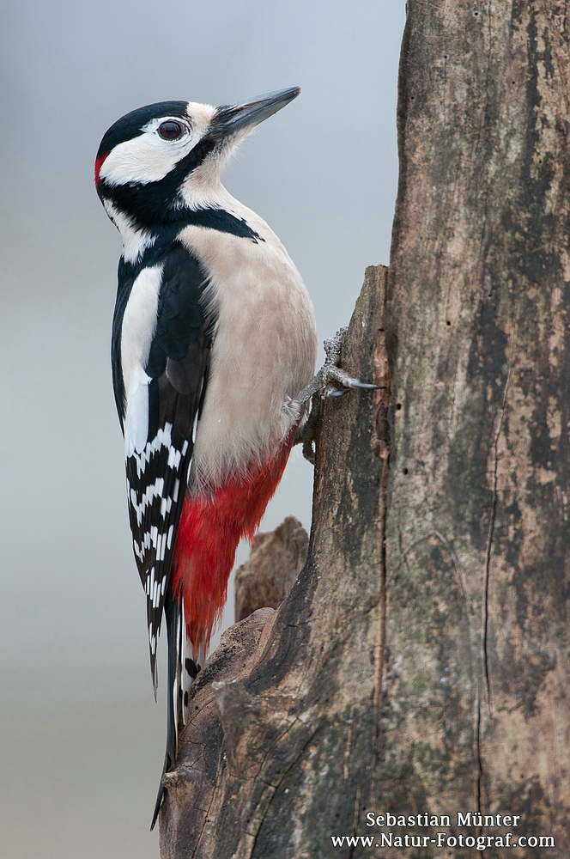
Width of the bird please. My estimate is 55 mm.
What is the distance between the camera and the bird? I'd say 325 mm.
